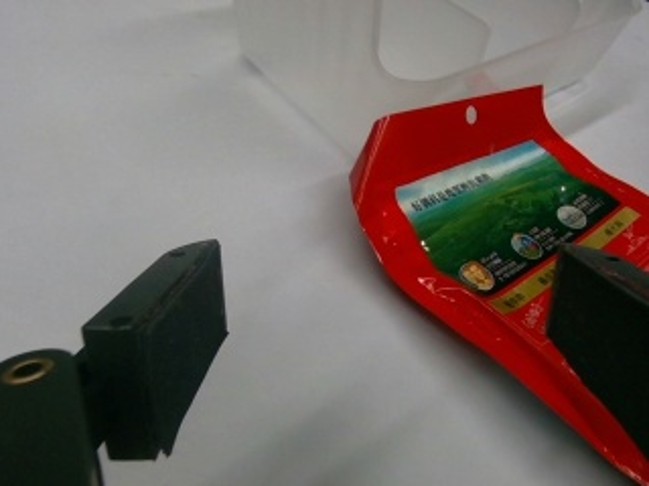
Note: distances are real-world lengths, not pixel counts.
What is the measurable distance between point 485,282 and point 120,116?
180 millimetres

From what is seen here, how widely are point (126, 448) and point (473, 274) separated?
13.6cm

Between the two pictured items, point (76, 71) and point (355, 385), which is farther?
point (76, 71)

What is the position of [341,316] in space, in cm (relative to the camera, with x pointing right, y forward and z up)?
(0.6, 15.7, -2.6)

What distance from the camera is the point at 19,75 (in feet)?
0.72

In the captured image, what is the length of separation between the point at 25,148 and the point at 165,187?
62 millimetres

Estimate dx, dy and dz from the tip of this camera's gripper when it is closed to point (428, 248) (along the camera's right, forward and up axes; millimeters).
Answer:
(26, 59, 4)

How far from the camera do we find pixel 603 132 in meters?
0.26

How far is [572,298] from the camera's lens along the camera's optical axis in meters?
0.09

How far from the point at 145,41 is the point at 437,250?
206 mm

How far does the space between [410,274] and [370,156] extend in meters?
0.05

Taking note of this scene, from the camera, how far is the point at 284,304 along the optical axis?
0.515 ft

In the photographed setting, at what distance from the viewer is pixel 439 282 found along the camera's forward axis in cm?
15.9

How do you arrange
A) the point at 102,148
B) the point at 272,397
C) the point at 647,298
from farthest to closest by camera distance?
the point at 102,148
the point at 272,397
the point at 647,298

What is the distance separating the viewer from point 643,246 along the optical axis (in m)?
0.19

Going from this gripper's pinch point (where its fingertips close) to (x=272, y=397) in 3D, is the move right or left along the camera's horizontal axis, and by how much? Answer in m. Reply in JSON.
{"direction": "left", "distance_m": 0.031}

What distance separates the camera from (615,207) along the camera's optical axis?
20.6cm

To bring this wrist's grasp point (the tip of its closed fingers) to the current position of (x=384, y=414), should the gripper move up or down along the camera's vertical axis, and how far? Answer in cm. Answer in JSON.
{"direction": "down", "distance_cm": 4.7}

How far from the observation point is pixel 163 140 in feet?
0.67

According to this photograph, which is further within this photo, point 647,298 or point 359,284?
point 359,284

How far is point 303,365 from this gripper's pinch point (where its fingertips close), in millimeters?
51

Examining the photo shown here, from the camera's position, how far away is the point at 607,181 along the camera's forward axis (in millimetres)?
218

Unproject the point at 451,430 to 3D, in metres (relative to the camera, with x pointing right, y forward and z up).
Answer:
(0.040, 0.136, -0.059)

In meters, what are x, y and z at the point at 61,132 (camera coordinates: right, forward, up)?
(-0.116, 0.198, 0.049)

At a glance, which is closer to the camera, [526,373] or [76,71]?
[526,373]

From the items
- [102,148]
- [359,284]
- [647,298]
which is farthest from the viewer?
[102,148]

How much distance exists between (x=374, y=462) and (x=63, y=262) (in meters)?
0.12
